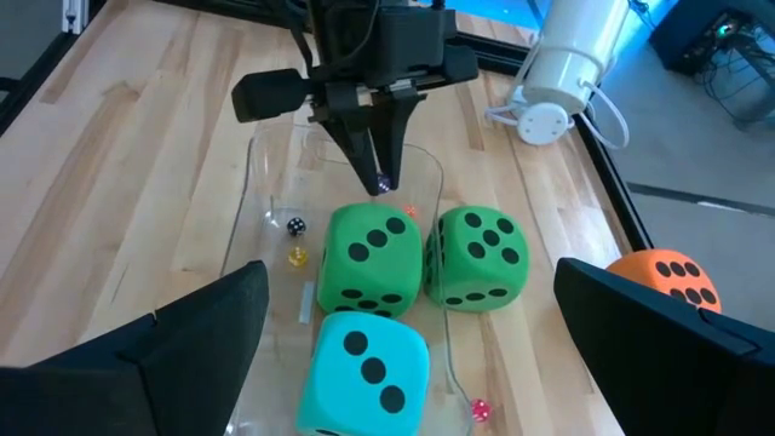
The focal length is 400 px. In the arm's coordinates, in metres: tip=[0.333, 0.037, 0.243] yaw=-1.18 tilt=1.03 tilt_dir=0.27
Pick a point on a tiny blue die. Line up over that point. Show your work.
Tiny blue die: pixel (382, 183)
Where the gripper would land: (349, 415)
Error right in the image ≈ 0.013 m
Error up in the image ≈ 0.166 m
Image right, in the arm's axes = (cos(yaw), sin(yaw)) = (cos(-1.18), sin(-1.18)) = (0.381, -0.925)
Image up, in the arm's axes = (-sin(yaw), cos(yaw)) = (0.925, 0.381)
Move = error right × image right + error up × image up = 0.013 × (0.381, -0.925) + 0.166 × (0.925, 0.381) = (0.159, 0.051) m
Goal = tip + move = (0.333, 0.037) + (0.159, 0.051) = (0.492, 0.088) m
Distance to move = √(0.159² + 0.051²) = 0.167 m
Lined up before moving (within 0.02 m)? 0.167 ≥ 0.02, so no
